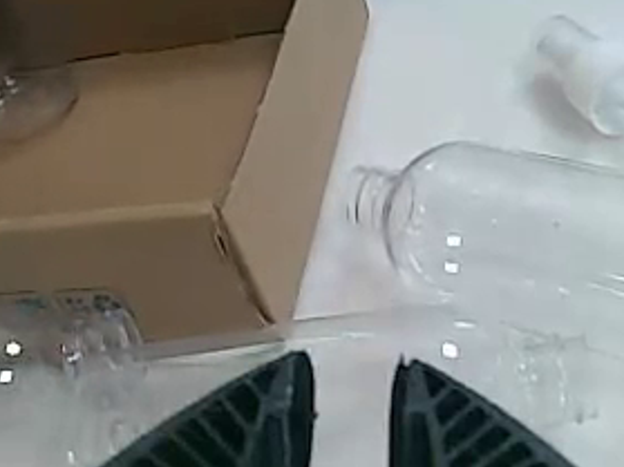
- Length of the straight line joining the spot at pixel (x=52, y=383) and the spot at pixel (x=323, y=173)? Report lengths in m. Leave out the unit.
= 0.102
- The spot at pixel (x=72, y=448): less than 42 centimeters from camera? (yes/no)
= yes
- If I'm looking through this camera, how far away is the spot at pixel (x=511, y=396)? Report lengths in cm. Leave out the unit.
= 23.3
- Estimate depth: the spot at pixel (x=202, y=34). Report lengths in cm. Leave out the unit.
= 41.0
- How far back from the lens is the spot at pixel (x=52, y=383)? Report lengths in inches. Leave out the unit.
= 11.3
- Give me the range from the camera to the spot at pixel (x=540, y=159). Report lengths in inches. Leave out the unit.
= 11.1
